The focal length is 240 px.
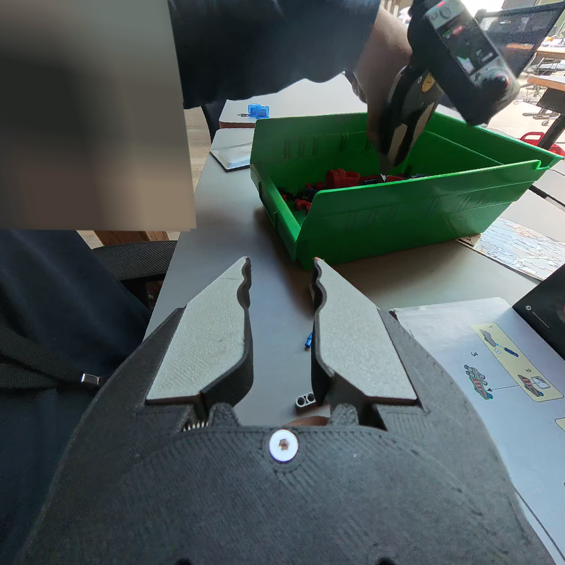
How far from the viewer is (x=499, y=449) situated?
153 millimetres

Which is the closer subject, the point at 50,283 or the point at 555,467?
the point at 555,467

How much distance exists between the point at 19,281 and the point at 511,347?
0.415 meters

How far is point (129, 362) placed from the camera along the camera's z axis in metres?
0.071

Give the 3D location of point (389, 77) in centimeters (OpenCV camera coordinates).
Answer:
(12.4, -23.8, 27.5)

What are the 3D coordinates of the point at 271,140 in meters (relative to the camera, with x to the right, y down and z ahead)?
(-0.016, -0.202, 0.336)

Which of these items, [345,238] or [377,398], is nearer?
[377,398]

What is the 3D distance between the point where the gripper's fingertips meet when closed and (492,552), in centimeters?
13.3

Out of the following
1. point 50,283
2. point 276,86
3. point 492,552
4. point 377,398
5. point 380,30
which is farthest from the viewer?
point 276,86

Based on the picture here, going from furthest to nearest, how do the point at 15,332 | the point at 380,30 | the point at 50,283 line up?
the point at 380,30 > the point at 50,283 > the point at 15,332

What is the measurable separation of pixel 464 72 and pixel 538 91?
6400 mm

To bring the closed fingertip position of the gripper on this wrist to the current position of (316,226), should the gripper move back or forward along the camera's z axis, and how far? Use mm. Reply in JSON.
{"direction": "forward", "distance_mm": 64}

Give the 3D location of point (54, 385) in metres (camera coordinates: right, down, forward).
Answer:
(-0.176, 0.079, 0.182)

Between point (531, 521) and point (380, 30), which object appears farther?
point (380, 30)

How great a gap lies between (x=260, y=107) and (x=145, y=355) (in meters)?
0.767

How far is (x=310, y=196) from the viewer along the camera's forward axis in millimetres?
374

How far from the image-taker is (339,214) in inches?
8.40

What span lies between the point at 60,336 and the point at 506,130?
15.679 feet

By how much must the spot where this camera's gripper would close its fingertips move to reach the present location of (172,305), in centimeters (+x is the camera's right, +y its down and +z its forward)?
(-11.0, 3.7, 8.5)

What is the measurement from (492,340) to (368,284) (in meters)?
0.117

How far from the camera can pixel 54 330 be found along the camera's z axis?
203mm

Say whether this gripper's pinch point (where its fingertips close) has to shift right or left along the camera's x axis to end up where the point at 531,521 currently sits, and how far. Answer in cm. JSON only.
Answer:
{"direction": "right", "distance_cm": 13.3}

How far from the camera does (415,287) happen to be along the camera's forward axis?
0.260 metres

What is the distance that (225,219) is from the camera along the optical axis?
0.342 metres

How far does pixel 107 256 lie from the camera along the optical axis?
39.8cm

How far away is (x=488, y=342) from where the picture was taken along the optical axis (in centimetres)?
21.3

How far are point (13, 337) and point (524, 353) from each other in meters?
0.408
